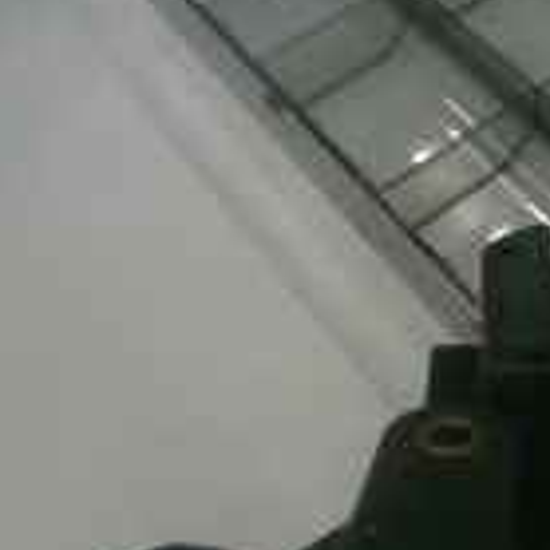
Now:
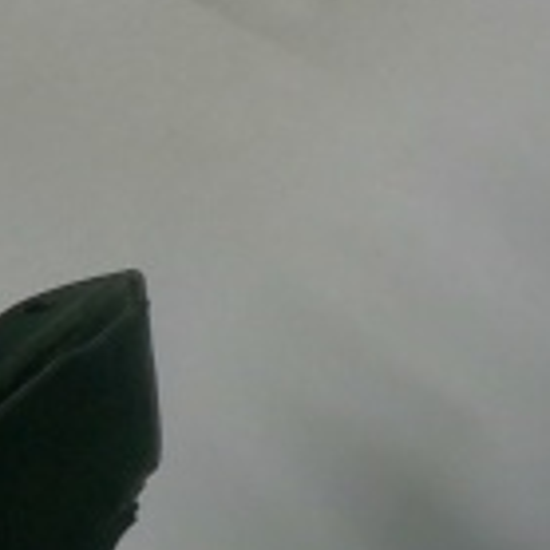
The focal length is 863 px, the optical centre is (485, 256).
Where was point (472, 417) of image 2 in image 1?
out of view
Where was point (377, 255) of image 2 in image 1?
out of view
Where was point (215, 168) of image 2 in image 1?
out of view
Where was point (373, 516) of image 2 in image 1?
out of view
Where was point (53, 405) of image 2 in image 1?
on the gripper
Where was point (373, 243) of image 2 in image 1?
out of view
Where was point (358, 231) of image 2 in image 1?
out of view
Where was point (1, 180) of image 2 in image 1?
out of view
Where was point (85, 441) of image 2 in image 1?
on the gripper
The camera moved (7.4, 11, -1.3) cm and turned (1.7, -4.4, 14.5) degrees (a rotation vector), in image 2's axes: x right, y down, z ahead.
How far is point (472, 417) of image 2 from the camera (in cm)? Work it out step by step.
Match in image 1: out of view, so can't triangulate
Estimated depth ≈ 14.9 cm
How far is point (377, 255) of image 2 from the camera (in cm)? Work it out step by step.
Match in image 1: out of view, so can't triangulate
Estimated depth ≈ 17.2 cm
